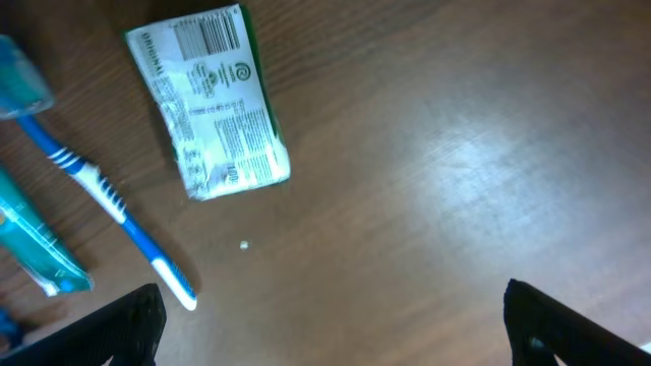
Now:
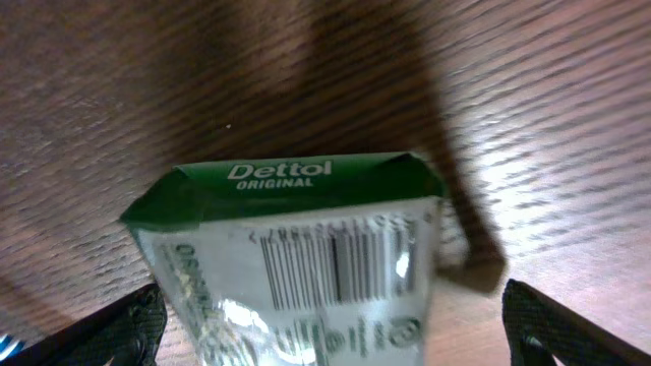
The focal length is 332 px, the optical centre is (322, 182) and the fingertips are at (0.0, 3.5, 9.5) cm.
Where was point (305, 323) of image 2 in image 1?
[198, 65]
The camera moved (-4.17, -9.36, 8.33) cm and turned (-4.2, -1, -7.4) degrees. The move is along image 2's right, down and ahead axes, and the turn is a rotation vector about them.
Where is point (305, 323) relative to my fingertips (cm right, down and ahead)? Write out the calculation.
In image 1: (198, 65)
Lens distortion: small
With the camera's turn undone = (198, 65) rotated by (4.2, 1, 7.4) degrees = (219, 23)
Disparity in y = 23 − 323 = -300 px
Pixels from centre = 23 − 182 = -159 px
Depth = (focal length × move down − pixels from centre × move ahead) / disparity = (332 × (-9.36) − (-159) × 8.33) / (-300) = (-3107.52 − (-1324.47)) / (-300) = -1783.05 / (-300) = 5.9 cm
Right of the camera = (x − centre x) × depth / focal length = (305 − 322) × 5.9 / 332 = -0.3 cm
Down from the camera = (y − centre y) × depth / focal length = (323 − 182) × 5.9 / 332 = 2.5 cm
From the fingertips = (right, down, depth) − fingertips = (-0.3, 2.5, 5.9) − (0.0, 3.5, 9.5) = (-0.3, -1.0, -3.6) cm
Between the fingers? no
